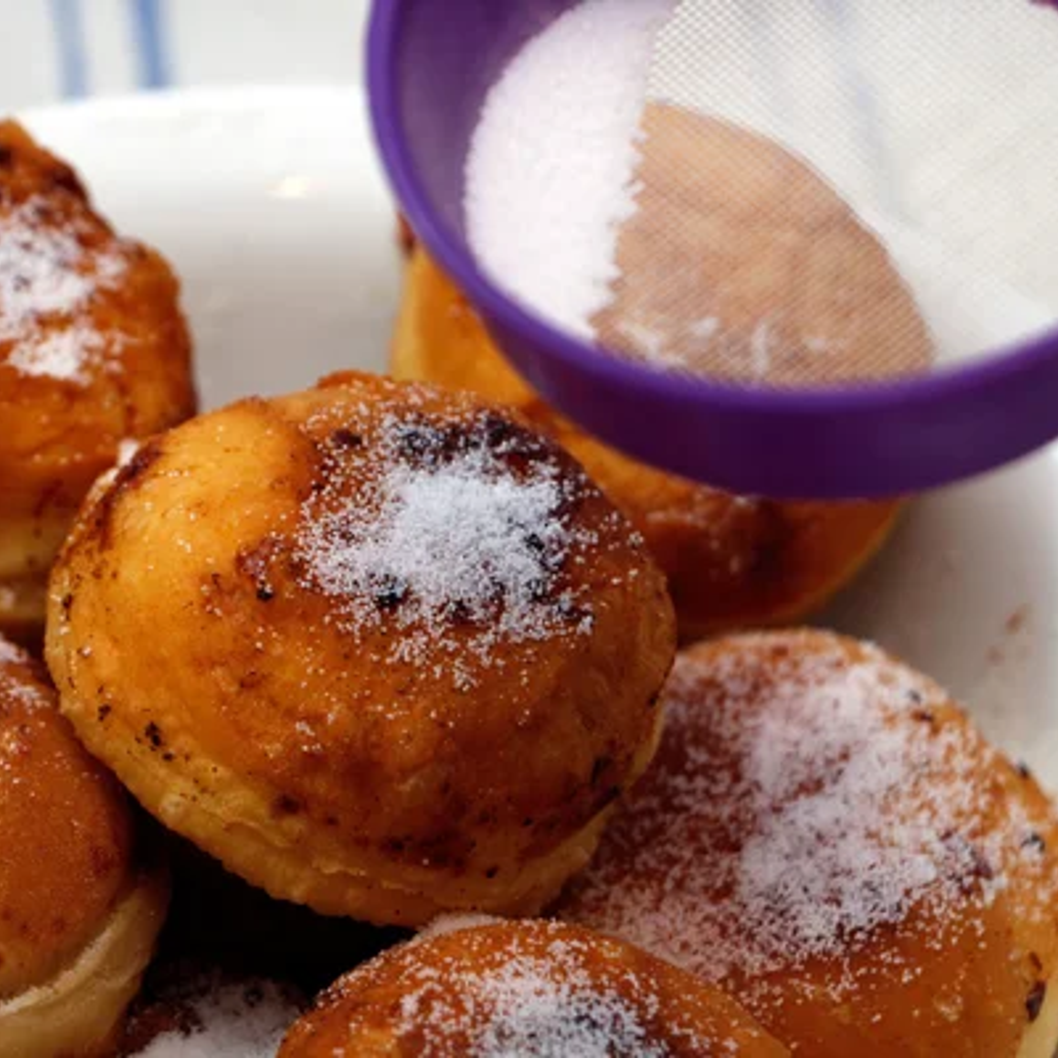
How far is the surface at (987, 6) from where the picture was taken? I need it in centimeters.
27.5 cm
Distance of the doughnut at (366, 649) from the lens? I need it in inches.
11.1 in
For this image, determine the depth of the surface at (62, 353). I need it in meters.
0.327 m
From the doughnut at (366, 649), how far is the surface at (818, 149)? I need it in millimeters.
70 mm
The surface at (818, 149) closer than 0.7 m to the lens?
Yep
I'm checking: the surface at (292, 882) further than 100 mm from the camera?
Yep
